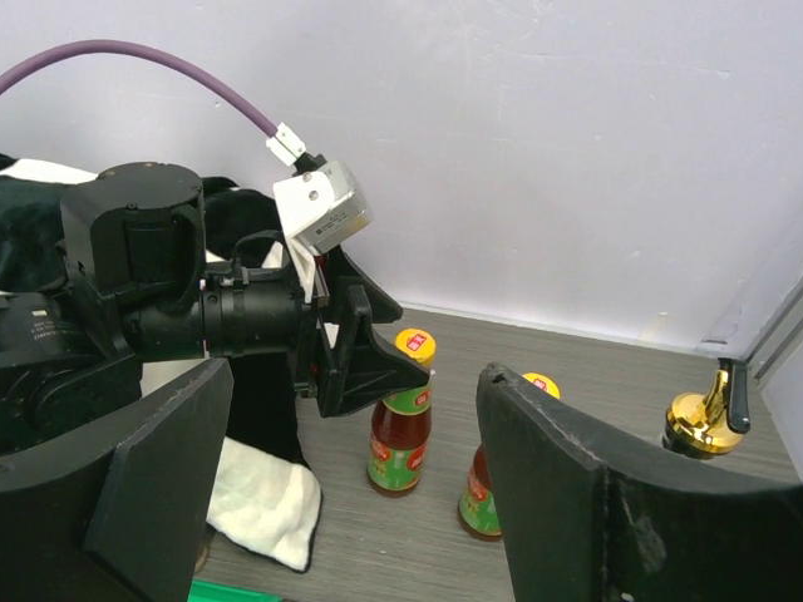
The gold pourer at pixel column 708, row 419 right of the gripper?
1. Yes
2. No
1
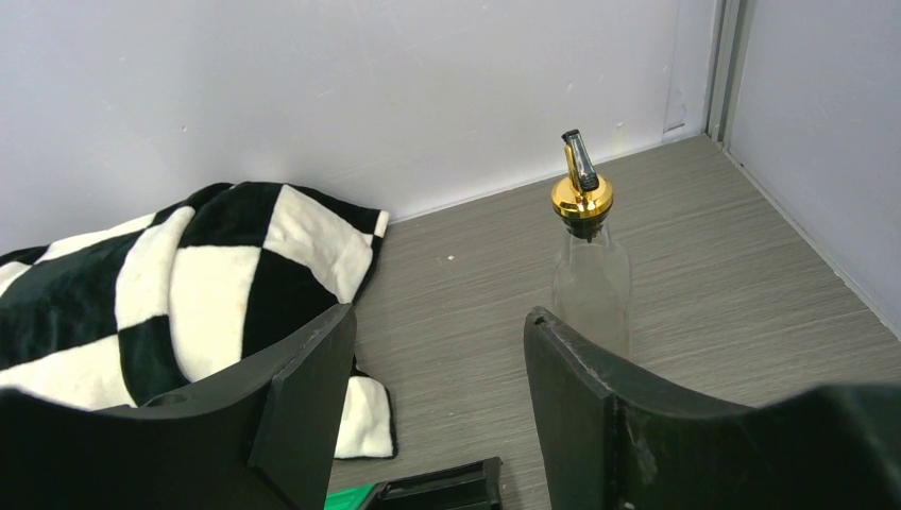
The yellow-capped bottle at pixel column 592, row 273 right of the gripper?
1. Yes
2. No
1
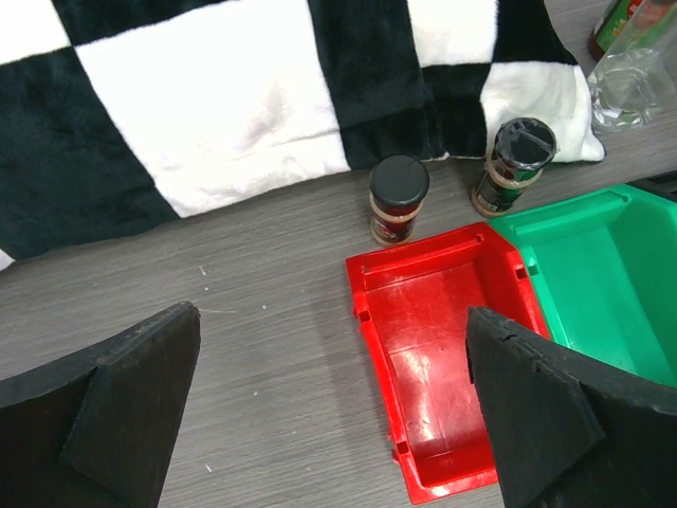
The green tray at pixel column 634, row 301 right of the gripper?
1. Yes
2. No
1
